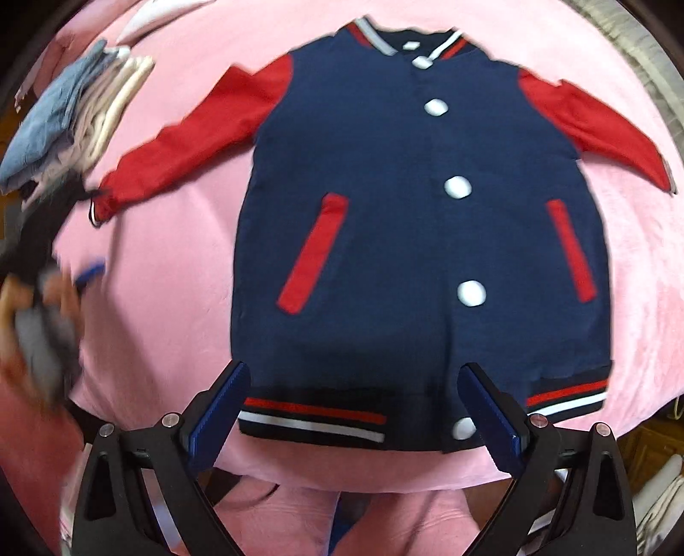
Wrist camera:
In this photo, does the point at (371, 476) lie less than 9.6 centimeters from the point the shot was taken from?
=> No
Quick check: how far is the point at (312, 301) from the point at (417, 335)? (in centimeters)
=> A string stretched from the point at (312, 301) to the point at (417, 335) would measure 7.4 centimeters.
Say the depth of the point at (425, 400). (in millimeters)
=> Seen from the camera, the point at (425, 400) lies at a depth of 157 millimeters.
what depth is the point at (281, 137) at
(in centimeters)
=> Looking through the camera, the point at (281, 137) is about 19.6 centimeters away.
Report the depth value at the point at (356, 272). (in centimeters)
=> The distance between the lens and the point at (356, 272) is 17.7 centimeters.
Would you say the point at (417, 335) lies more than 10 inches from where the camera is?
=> No
